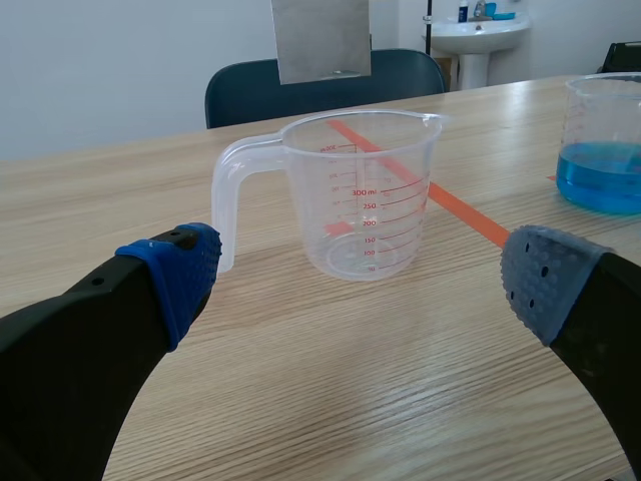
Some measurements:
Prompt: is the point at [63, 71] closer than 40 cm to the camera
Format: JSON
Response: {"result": false}

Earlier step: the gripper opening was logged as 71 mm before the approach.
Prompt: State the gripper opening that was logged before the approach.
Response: 71 mm

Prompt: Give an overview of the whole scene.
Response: Two dark gripper fingers with blue textured tips reach over a light wood-grain table toward a clear measuring cup with a handle. A clear container of blue liquid stands to the right, and an orange strip runs across the table. A dark chair and a white sink are in the background.

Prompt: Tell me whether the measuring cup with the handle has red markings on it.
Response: Yes, it has red measurement markings.

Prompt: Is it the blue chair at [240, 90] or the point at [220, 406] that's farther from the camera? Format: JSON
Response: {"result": "blue chair at [240, 90]"}

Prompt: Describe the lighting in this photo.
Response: Soft, fairly even indoor light

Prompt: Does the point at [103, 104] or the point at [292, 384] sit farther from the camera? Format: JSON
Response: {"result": "point at [103, 104]"}

